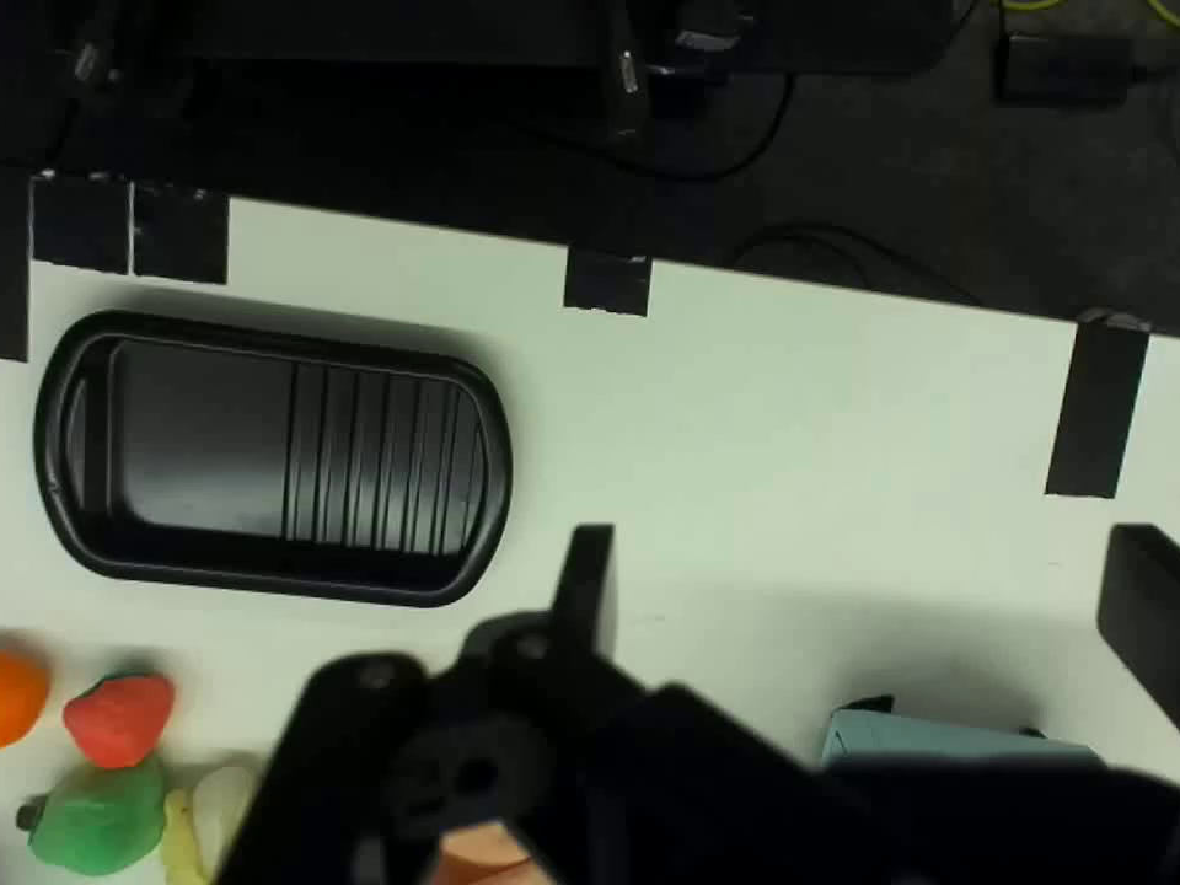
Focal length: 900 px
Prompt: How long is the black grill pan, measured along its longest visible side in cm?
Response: 25.8

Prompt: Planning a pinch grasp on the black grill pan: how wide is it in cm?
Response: 15.0

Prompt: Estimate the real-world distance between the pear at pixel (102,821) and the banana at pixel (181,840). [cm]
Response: 4.4

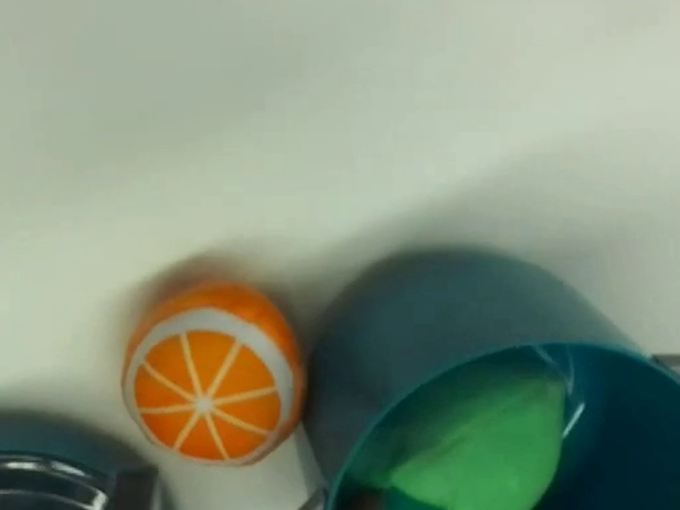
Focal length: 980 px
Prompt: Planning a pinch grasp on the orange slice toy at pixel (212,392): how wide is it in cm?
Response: 5.4

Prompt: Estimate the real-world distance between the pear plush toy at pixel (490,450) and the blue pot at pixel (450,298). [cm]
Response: 4.5

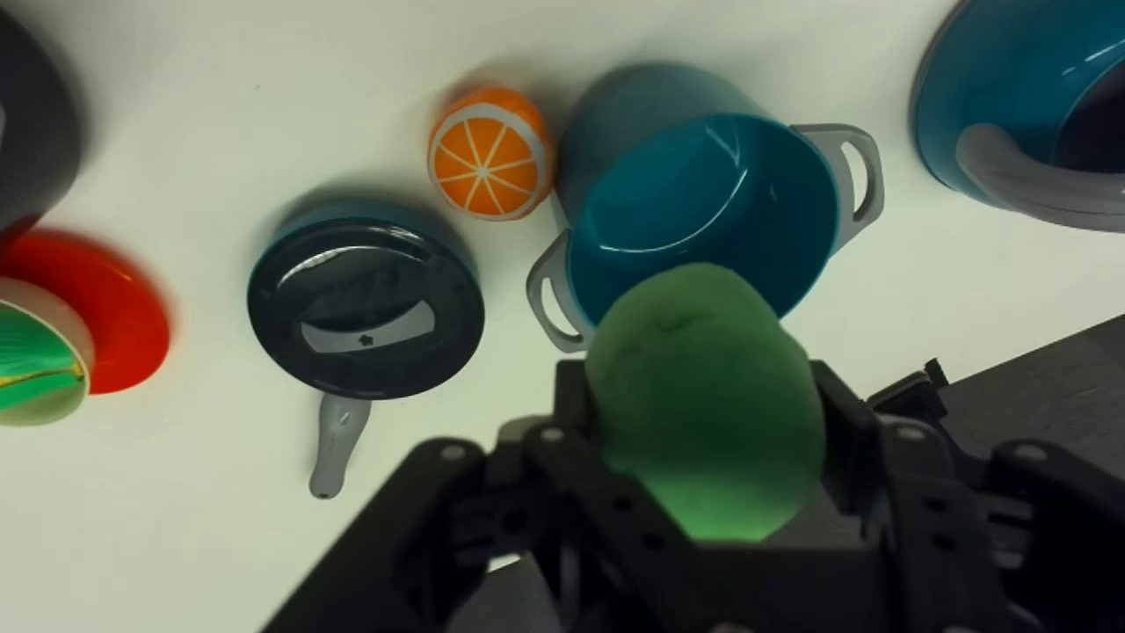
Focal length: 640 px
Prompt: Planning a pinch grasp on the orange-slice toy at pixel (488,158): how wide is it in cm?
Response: 5.3

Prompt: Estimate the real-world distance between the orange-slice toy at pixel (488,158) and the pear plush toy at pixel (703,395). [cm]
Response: 15.7

